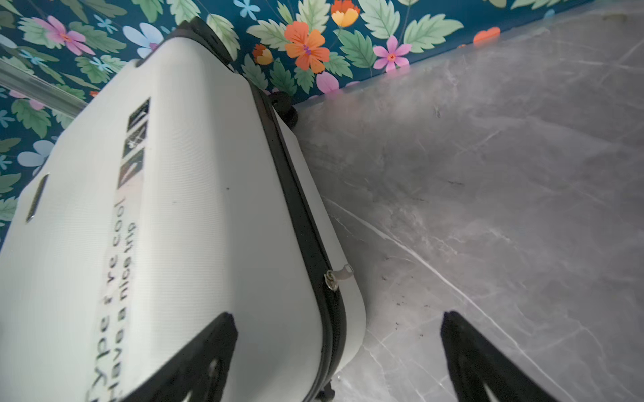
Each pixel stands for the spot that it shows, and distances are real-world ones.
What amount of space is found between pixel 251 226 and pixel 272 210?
0.075 feet

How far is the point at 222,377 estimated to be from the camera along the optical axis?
87 millimetres

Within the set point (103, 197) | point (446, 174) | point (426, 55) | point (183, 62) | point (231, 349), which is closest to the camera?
point (231, 349)

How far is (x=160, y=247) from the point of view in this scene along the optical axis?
0.122m

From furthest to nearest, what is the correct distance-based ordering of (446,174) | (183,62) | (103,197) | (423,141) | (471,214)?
(423,141) > (446,174) > (471,214) > (183,62) > (103,197)

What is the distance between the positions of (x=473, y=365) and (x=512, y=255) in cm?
18.9

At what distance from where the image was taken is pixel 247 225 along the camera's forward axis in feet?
0.459

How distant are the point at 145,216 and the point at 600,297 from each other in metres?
0.336

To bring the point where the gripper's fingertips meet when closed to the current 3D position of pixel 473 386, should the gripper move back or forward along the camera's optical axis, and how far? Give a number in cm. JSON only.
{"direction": "back", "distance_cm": 2.0}

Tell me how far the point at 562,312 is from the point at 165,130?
34.0 centimetres

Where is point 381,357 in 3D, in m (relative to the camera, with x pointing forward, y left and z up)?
(0.238, -0.048, -0.162)

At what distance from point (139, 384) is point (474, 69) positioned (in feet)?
1.337

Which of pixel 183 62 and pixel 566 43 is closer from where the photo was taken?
pixel 183 62

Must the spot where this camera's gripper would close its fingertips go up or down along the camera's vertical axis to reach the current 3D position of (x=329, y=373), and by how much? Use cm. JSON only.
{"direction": "down", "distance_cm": 6.5}

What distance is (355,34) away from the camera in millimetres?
340

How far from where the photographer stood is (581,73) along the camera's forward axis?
0.788 feet

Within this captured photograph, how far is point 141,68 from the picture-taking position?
212mm

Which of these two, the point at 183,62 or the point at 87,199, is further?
the point at 183,62

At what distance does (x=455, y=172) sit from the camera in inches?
10.45

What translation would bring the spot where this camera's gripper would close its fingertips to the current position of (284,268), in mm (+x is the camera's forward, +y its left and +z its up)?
(49, 31, 6)

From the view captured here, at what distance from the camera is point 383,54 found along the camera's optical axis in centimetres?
36.3

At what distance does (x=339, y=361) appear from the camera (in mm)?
169

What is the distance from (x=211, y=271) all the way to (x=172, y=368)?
59 millimetres

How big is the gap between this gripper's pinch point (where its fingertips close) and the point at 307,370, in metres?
0.061

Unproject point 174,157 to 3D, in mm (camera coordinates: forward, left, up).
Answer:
(147, 106, 23)

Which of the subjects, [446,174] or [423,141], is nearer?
[446,174]

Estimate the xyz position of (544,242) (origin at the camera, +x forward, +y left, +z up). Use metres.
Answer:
(0.208, -0.194, -0.043)
